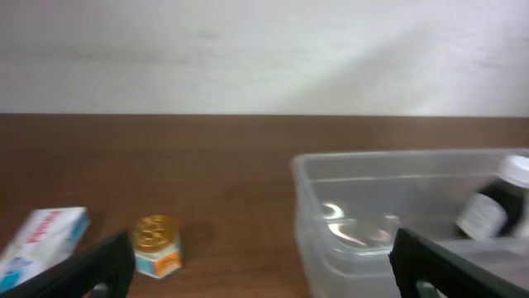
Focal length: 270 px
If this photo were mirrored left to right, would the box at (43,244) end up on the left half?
No.
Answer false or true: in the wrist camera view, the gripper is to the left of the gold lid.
False.
